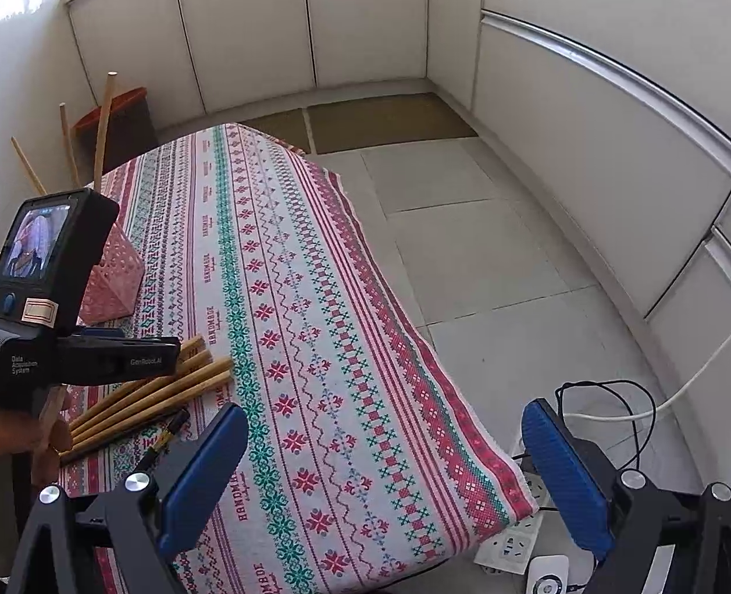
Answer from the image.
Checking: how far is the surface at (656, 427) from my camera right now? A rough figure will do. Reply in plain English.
The surface at (656, 427) is at a depth of 42 centimetres.
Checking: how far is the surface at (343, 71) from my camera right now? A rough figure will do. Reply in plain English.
The surface at (343, 71) is at a depth of 108 centimetres.
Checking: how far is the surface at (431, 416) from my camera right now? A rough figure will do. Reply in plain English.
The surface at (431, 416) is at a depth of 23 centimetres.
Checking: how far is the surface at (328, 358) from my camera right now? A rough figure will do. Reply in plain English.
The surface at (328, 358) is at a depth of 26 centimetres.
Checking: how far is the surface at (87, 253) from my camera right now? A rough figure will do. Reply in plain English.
The surface at (87, 253) is at a depth of 15 centimetres.
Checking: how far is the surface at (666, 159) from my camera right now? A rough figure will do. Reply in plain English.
The surface at (666, 159) is at a depth of 33 centimetres.
